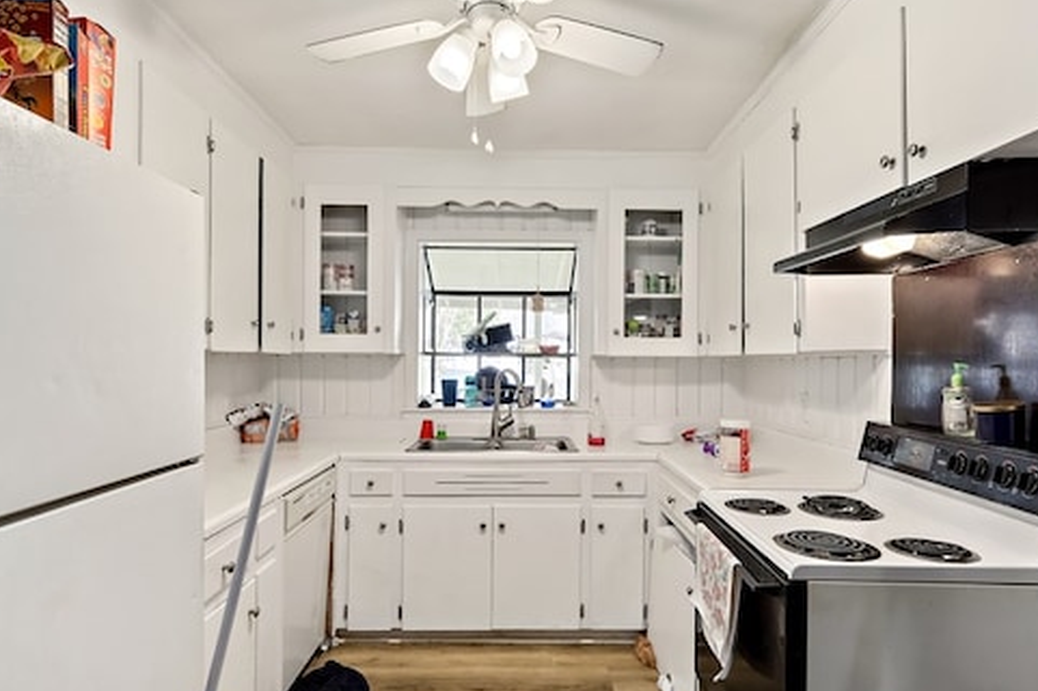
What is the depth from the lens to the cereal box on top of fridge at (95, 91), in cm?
106.0
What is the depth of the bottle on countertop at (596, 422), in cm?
372.0
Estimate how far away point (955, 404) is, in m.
1.73
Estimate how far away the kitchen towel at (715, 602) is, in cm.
176.9
